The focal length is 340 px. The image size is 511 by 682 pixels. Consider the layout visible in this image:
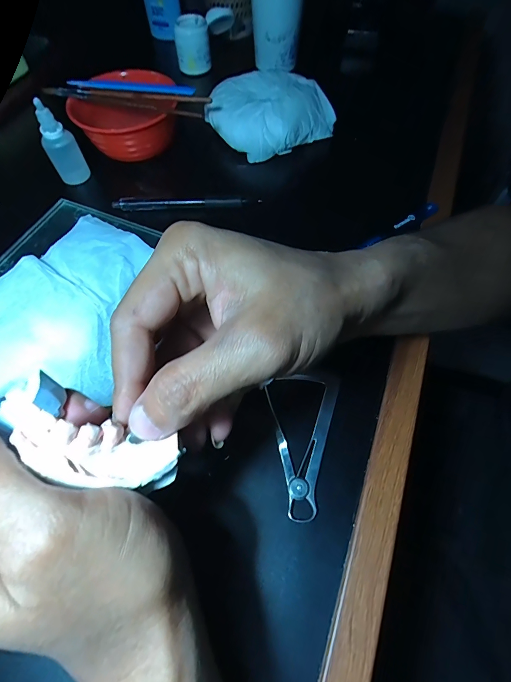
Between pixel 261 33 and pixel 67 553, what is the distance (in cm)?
55.7

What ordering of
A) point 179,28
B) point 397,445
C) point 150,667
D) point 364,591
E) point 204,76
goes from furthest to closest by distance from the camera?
1. point 204,76
2. point 179,28
3. point 397,445
4. point 364,591
5. point 150,667

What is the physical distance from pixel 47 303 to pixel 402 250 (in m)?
0.25

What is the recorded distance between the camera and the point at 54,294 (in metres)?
0.27

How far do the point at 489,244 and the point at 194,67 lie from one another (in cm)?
43.8

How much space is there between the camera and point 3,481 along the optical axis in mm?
108

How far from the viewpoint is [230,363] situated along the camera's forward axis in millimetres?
121

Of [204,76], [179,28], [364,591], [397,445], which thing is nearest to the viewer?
[364,591]

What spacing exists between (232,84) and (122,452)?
16.41 inches

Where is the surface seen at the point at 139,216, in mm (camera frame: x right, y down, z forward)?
(-117, -126, 347)

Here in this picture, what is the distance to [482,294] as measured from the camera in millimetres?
224

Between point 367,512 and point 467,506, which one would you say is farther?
point 467,506

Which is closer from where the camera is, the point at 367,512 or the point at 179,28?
the point at 367,512

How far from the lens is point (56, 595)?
101 millimetres

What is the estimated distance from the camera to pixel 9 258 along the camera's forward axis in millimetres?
306

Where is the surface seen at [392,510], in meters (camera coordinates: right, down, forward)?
(0.084, 0.104, 0.210)

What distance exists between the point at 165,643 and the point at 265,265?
0.459 ft

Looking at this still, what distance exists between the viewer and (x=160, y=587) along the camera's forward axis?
11.6 centimetres

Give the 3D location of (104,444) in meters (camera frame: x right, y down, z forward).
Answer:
(-0.056, 0.039, 0.128)

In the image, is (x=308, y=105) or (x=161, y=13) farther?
(x=161, y=13)

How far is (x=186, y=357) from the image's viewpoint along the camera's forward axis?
5.05 inches

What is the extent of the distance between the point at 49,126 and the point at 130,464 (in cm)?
34.1

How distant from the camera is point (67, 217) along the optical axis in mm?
329
